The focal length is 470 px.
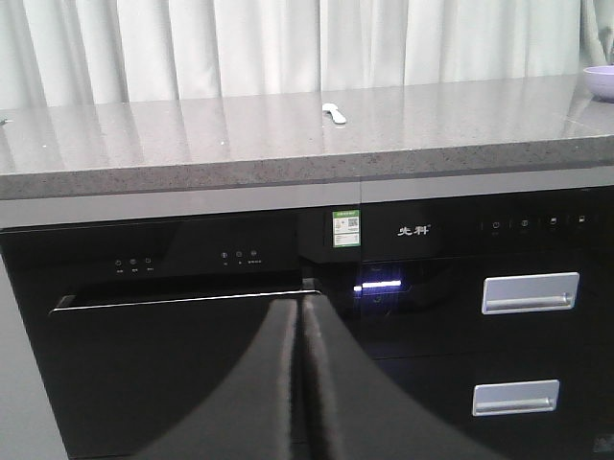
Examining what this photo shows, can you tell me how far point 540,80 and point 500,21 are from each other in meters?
0.189

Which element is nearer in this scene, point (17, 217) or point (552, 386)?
point (17, 217)

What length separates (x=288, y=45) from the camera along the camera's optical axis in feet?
4.181

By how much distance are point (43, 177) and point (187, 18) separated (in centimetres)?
68.6

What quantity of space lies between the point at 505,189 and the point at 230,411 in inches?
30.63

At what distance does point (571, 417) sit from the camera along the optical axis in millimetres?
965

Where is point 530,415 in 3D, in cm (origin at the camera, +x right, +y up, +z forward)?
(46.5, -40.5, 96.1)

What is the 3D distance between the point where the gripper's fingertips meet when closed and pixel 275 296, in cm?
69.3

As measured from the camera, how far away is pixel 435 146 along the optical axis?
732 mm

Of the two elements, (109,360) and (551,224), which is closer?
(551,224)

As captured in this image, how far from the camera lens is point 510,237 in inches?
31.68

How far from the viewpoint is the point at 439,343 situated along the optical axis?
0.885 m

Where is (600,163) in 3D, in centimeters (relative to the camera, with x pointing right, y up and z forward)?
(47.1, 7.4, 74.8)

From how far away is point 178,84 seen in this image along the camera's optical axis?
1.311 meters

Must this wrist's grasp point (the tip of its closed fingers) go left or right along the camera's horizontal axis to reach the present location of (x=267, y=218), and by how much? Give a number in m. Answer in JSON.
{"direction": "left", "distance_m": 0.046}

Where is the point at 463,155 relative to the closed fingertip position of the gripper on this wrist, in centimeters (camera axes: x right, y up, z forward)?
(25.6, 11.4, 61.0)

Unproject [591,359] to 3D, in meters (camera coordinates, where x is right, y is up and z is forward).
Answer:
(0.555, -0.279, 0.908)

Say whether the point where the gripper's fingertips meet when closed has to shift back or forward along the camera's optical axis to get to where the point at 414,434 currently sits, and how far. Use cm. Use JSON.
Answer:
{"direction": "back", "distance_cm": 5.5}

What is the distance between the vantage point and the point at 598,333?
883 mm

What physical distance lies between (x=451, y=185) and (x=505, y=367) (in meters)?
0.394

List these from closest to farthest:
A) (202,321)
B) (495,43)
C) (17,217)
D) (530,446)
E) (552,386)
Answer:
(17,217)
(202,321)
(552,386)
(530,446)
(495,43)

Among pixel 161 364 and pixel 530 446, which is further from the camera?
pixel 530 446

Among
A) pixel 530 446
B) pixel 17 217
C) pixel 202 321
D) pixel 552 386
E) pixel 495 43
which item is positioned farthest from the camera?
pixel 495 43

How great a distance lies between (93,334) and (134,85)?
737mm

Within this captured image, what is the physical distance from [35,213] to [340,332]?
78.0 centimetres

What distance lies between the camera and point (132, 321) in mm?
831

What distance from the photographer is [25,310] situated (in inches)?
32.37
